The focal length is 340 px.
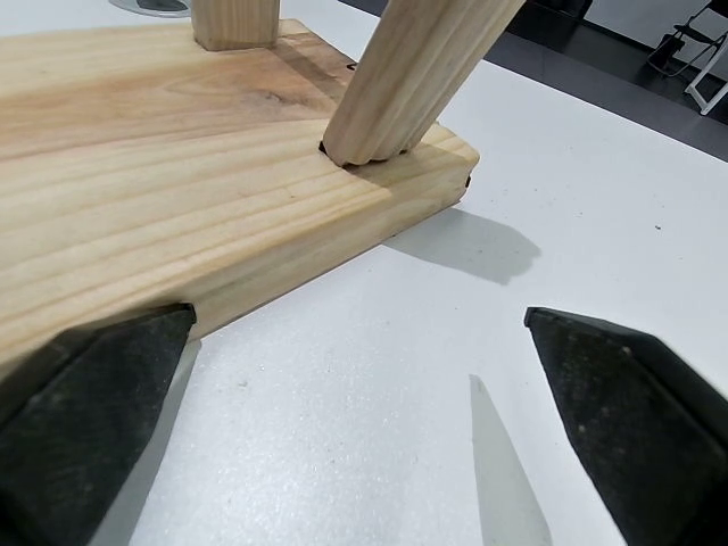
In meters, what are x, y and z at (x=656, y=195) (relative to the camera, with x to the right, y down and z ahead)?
(0.190, -0.063, 0.222)

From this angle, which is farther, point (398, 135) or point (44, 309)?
point (398, 135)

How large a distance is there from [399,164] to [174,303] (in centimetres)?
9.5

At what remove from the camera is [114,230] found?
0.088 meters

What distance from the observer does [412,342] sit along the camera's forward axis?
0.384ft

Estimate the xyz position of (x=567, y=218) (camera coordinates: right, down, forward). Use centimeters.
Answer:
(10.9, -3.9, 18.4)

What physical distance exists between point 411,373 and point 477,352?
0.027m

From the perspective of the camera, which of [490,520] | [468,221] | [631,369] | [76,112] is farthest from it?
[468,221]

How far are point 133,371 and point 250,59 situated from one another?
150mm

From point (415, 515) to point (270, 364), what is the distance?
5.6 centimetres

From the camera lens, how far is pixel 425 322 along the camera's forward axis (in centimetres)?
12.4

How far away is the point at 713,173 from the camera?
10.51 inches

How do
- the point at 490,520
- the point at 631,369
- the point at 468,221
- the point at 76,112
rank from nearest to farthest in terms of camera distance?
1. the point at 631,369
2. the point at 490,520
3. the point at 76,112
4. the point at 468,221

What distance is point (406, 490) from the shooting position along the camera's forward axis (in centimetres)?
9.0

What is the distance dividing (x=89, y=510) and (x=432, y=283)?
0.376 feet

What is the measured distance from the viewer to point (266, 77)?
150mm

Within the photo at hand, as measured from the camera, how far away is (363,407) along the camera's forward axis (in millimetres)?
100

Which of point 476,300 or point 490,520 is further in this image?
point 476,300

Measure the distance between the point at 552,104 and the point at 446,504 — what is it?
1.003 feet

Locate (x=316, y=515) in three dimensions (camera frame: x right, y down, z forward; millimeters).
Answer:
(-11, 53, 83)

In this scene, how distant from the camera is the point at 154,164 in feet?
0.343

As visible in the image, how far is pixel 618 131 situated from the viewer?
27.1 centimetres

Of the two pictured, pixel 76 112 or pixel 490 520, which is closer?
pixel 490 520
